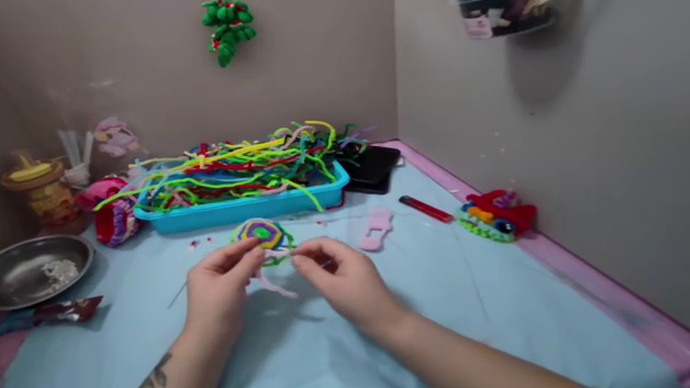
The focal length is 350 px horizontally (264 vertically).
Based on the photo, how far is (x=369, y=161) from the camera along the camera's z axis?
0.757 m

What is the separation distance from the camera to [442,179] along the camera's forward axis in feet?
2.327

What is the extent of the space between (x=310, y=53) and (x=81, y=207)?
2.075ft

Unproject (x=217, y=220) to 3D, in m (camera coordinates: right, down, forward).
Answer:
(-0.209, 0.060, 0.573)

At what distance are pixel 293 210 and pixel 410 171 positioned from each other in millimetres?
270

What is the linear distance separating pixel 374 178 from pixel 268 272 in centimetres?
30.4

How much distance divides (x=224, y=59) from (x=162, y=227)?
40.1cm

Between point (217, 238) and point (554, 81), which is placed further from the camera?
point (217, 238)

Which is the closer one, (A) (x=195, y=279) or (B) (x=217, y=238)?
(A) (x=195, y=279)

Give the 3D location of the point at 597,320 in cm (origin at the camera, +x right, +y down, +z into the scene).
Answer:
(24.7, 15.9, 47.5)

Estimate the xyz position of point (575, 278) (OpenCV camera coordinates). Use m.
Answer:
(0.259, 0.118, 0.518)

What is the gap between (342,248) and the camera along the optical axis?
405mm

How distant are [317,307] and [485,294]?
0.195 m

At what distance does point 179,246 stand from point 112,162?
30.8 centimetres

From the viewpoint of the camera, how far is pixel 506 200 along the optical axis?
576 mm

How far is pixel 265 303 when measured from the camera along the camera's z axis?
19.01 inches

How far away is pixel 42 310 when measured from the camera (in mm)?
427

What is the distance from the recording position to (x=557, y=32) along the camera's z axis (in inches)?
14.80

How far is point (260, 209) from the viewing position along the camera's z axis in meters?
0.581

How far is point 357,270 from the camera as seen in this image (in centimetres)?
38.7
